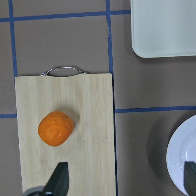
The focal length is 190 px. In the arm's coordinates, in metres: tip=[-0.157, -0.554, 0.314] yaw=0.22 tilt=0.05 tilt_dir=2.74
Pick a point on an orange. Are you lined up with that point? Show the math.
Orange: at (56, 128)
Where the gripper would land: (120, 112)
Error right in the picture ≈ -0.143 m
Error up in the picture ≈ -0.026 m
Picture right, in the arm's axes = (cos(yaw), sin(yaw)) = (cos(0.22), sin(0.22)) = (0.976, 0.218)
Picture up, in the arm's axes = (-sin(yaw), cos(yaw)) = (-0.218, 0.976)
Move = error right · picture right + error up · picture up = -0.143 · (0.976, 0.218) + (-0.026) · (-0.218, 0.976) = (-0.134, -0.057) m
Goal = tip + move = (-0.157, -0.554) + (-0.134, -0.057) = (-0.291, -0.611) m
Length of the move = √((-0.134)² + (-0.057)²) = 0.146 m
Lined up (within 0.02 m)? 0.146 ≥ 0.02, so no
